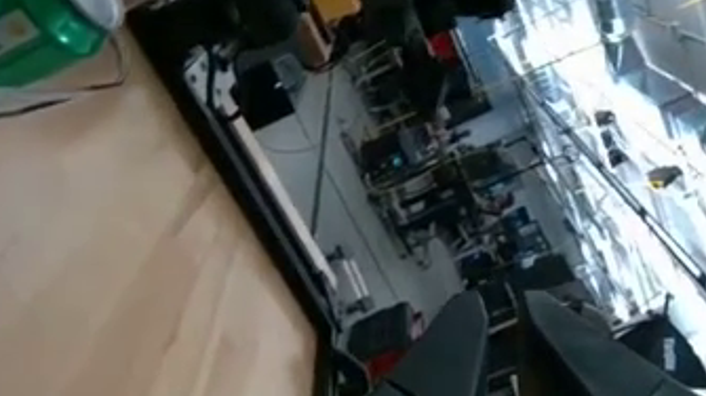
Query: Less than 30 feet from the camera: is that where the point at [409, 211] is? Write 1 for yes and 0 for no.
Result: 1
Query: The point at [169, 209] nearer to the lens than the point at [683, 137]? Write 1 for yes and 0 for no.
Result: 1
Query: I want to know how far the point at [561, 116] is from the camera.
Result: 16.2 feet.
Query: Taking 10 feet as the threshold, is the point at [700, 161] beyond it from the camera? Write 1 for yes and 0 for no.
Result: 1
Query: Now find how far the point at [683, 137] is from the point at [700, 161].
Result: 0.7 feet.
